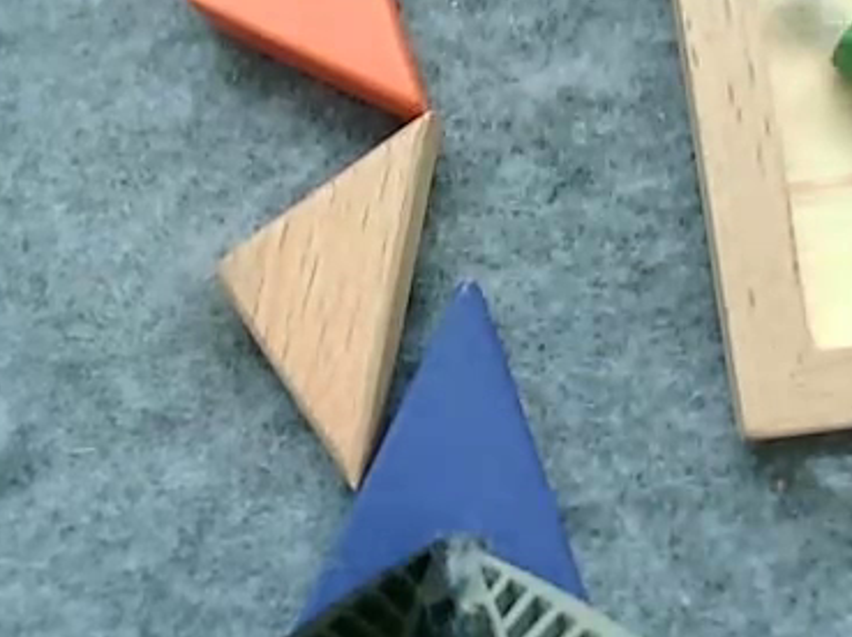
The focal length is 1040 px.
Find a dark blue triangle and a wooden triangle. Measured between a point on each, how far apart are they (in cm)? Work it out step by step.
Dark blue triangle: at (460, 444), depth: about 12.9 cm
Wooden triangle: at (338, 301), depth: about 13.1 cm
Offset in the image plane: about 2.4 cm
Depth offset = 13.1 - 12.9 = 0.2 cm
Total distance = sqrt(offset in the image plane^2 + depth offset^2) = sqrt(2.4^2 + 0.2^2) = 2.4 cm
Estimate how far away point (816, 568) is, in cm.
13.0
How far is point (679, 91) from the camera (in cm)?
13.6
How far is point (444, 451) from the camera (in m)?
0.13
